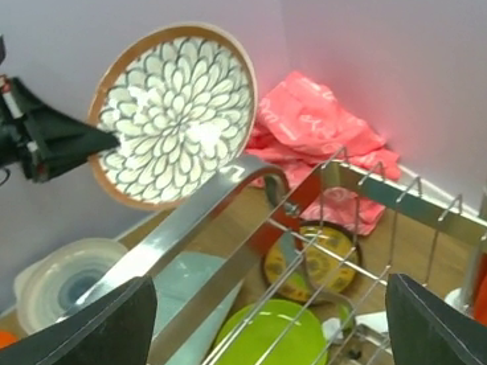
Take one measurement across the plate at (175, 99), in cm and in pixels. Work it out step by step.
Physical size ≈ 20.4 cm
Edge pixels: (95, 174), (244, 51)
Size in pixels = sqrt((244 - 95)^2 + (174 - 51)^2) = 193 px
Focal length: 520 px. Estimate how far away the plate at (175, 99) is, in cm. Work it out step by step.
Depth = focal length * physical size / size in pixels = 520 * 20.4 / 193 = 55.0 cm
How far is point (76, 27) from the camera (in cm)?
69.3
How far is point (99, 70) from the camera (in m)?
0.746
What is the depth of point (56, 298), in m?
0.796
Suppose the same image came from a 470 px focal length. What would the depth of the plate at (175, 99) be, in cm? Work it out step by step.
Depth = focal length * physical size / size in pixels = 470 * 20.4 / 193 = 49.7 cm
